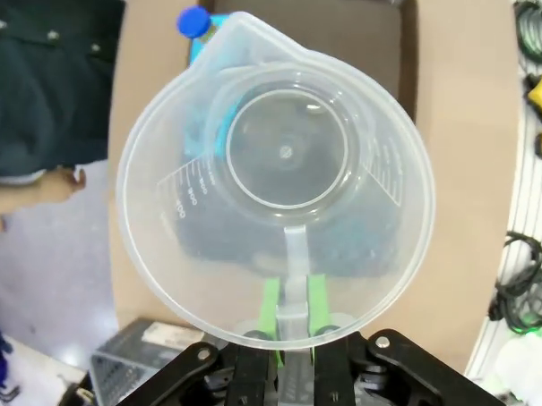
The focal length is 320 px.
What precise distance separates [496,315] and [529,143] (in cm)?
34.6

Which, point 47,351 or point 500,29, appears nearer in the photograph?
point 500,29

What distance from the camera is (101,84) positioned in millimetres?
476

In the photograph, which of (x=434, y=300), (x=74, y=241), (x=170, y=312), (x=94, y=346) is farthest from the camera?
(x=94, y=346)

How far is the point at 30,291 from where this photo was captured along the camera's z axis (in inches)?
65.21

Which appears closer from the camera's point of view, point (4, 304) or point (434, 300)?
point (434, 300)

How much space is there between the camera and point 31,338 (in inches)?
68.81

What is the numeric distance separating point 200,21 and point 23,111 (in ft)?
0.956

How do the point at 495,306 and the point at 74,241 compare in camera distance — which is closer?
the point at 495,306

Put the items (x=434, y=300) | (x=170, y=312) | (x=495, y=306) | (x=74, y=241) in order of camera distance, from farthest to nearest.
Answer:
(x=74, y=241) > (x=495, y=306) > (x=170, y=312) > (x=434, y=300)

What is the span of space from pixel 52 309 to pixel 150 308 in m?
1.747

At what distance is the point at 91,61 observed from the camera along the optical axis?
17.29 inches

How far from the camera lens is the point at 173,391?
3.24 inches

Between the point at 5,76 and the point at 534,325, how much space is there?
1.017m

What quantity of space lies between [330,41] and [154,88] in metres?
0.248

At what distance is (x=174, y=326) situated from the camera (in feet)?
1.519

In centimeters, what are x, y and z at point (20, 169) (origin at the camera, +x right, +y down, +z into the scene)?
(-41.9, -5.9, 42.8)

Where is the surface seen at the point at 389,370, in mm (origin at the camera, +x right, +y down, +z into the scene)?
(37, 51, 86)

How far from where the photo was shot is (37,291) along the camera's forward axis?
64.81 inches

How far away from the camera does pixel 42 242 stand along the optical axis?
5.138 ft

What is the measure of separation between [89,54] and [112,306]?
1504mm

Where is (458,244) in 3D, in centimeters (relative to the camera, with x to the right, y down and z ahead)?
(26.4, 5.7, 40.4)

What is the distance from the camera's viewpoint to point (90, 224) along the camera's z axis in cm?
149.7
